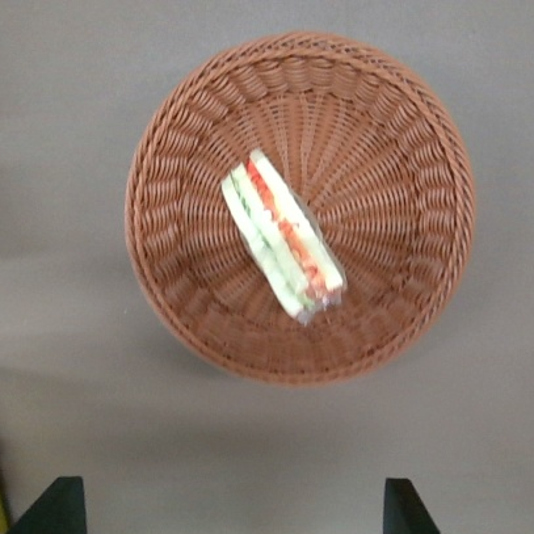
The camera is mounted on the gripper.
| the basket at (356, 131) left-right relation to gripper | right |
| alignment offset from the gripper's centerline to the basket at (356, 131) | right: 3.3 inches / up: 6.6 inches |
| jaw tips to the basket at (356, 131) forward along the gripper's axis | 12.2 inches |
